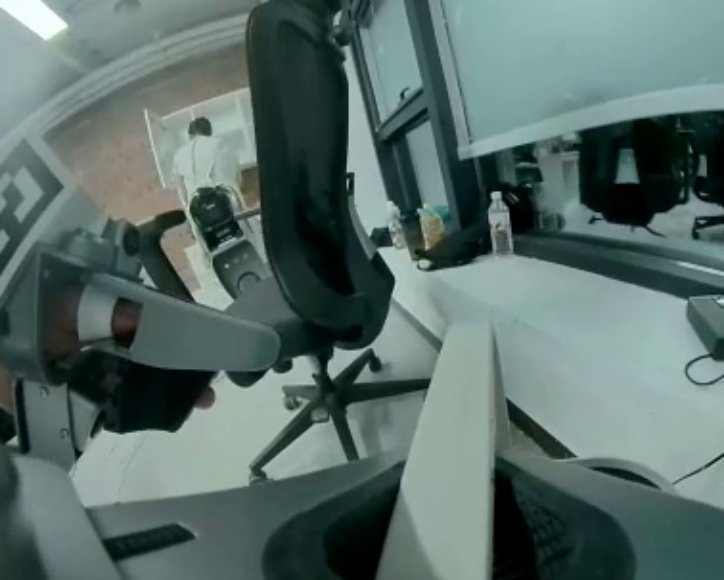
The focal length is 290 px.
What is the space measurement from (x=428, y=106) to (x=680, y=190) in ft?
3.149

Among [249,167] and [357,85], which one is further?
[249,167]

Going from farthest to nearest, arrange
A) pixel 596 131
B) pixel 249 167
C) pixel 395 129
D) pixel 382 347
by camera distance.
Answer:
pixel 249 167, pixel 395 129, pixel 382 347, pixel 596 131

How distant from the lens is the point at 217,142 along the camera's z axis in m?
2.021

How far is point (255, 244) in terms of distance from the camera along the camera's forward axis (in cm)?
203.3

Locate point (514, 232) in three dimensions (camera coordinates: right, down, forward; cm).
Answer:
(56.3, -22.8, 97.5)

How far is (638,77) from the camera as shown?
0.342 meters

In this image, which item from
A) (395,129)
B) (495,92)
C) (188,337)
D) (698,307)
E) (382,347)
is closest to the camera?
(188,337)

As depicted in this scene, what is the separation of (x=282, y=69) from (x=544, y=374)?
748 millimetres

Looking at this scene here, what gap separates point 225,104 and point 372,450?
2.999 metres

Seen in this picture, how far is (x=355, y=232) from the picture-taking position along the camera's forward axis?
0.682 metres

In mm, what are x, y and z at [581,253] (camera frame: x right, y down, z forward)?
(580, -108, 624)

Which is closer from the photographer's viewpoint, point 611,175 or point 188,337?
point 188,337

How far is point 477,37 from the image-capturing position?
2.497ft

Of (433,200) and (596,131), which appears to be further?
(433,200)

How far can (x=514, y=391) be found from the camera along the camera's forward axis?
64.9 centimetres

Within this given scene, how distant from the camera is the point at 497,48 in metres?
0.705

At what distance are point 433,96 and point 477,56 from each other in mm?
231

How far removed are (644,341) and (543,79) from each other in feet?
2.433

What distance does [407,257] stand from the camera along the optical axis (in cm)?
132.9

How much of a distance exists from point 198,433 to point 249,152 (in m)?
2.289

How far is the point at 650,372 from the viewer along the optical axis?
26.5 centimetres

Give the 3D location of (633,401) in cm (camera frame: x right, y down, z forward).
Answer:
(38.5, 16.7, 28.1)
